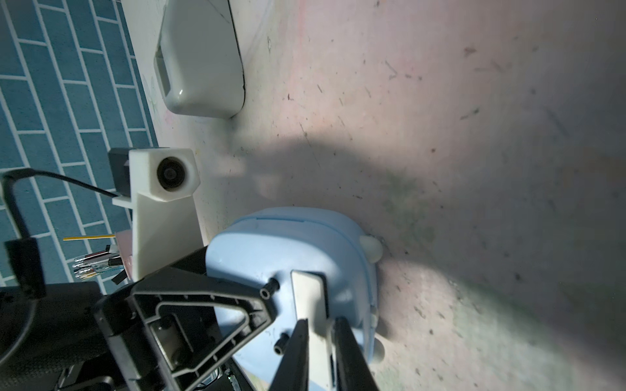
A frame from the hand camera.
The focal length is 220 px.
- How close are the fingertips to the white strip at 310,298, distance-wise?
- The fingertips are 1.2 centimeters from the white strip at 310,298.
